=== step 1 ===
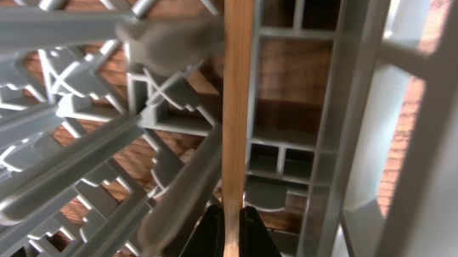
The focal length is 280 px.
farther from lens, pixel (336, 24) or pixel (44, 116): pixel (44, 116)
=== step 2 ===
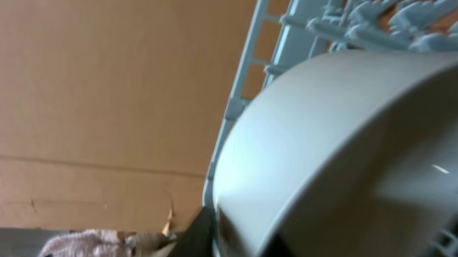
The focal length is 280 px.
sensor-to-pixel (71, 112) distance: 41.4 cm
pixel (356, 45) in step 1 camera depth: 8.5 cm
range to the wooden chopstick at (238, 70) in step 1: 7.5 cm
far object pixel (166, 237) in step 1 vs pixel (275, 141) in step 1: pixel (275, 141) in step 1
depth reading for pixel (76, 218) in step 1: 20.4 cm
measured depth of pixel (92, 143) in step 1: 12.3 cm
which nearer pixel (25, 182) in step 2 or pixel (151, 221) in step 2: pixel (25, 182) in step 2
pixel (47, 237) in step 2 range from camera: 170.2 cm
